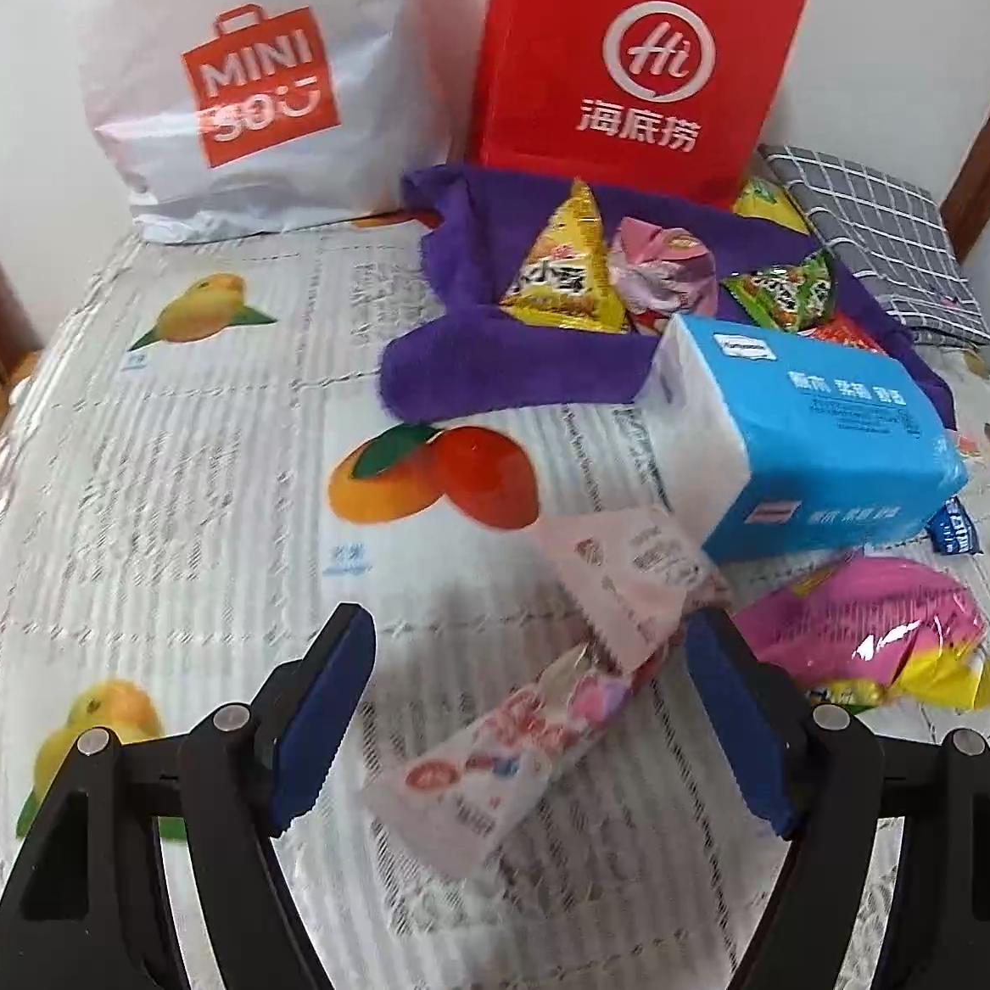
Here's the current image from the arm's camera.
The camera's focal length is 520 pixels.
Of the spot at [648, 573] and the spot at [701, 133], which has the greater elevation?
the spot at [701, 133]

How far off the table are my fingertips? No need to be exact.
4 cm

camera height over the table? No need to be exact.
16 cm

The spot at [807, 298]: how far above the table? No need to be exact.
3 cm

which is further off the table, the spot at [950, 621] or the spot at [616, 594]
the spot at [950, 621]

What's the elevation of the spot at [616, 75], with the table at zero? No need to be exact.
12 cm

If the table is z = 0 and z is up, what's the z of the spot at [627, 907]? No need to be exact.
0 cm

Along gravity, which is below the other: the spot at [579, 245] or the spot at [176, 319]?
the spot at [176, 319]

